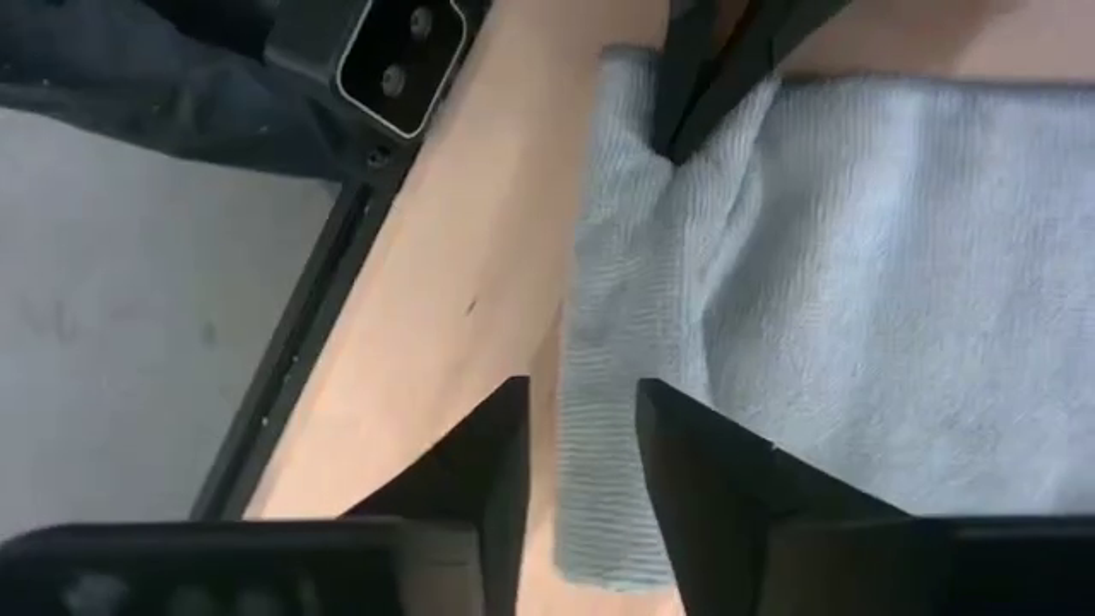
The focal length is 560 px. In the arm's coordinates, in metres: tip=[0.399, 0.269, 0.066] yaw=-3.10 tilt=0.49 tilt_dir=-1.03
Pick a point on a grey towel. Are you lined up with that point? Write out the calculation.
Grey towel: pixel (839, 274)
Going straight down, the gripper lands at: (627, 387)
Offset right in the image ≈ 0.061 m
Offset up in the image ≈ 0.032 m
Image right, in the arm's axes = (cos(yaw), sin(yaw)) = (cos(-3.10), sin(-3.10)) = (-0.999, -0.042)
Image up, in the arm's axes = (-sin(yaw), cos(yaw)) = (0.042, -0.999)
Move = offset right × image right + offset up × image up = 0.061 × (-0.999, -0.042) + 0.032 × (0.042, -0.999) = (-0.060, -0.035) m
Target = tip + move = (0.399, 0.269) + (-0.060, -0.035) = (0.339, 0.234) m
Distance to move = √((-0.060)² + (-0.035)²) = 0.069 m
Lined up (within 0.02 m)? 0.069 ≥ 0.02, so no
